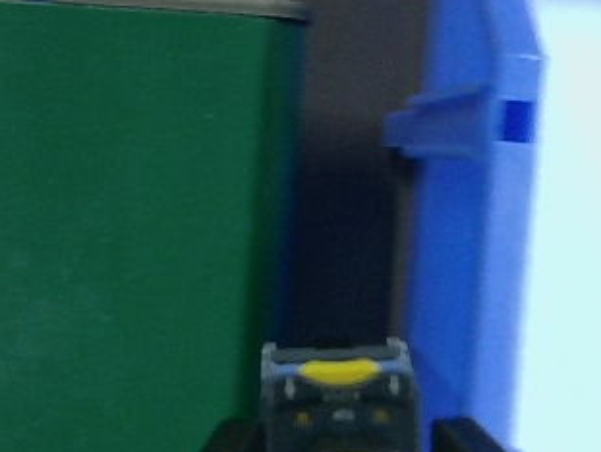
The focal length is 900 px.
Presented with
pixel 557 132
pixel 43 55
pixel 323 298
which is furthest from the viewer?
pixel 323 298

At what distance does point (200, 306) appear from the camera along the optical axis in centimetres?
27.9

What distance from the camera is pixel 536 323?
13.10 inches

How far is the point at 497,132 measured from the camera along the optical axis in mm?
216

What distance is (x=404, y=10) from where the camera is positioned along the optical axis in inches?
13.74

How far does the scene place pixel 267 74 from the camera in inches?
10.82

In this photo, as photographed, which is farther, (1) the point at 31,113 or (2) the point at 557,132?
(2) the point at 557,132

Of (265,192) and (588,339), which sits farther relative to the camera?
(588,339)

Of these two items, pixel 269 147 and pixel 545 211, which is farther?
pixel 545 211

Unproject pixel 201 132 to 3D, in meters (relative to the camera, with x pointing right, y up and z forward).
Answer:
(-0.030, 0.029, 0.274)

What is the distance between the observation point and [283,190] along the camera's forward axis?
287mm

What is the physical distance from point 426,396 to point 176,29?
5.57 inches

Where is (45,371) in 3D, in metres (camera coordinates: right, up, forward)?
(-0.078, -0.044, 0.277)

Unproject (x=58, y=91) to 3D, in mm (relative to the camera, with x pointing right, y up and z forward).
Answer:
(-74, 41, 271)

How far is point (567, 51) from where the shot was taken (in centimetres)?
32.5

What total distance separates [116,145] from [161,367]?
69 millimetres

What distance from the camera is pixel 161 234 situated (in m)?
0.276

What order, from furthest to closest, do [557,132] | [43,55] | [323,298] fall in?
[323,298] > [557,132] > [43,55]

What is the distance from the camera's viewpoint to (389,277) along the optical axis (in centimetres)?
35.7

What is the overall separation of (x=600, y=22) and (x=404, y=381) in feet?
0.701

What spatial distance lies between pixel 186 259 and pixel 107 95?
56 millimetres

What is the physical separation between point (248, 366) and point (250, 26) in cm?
10.5
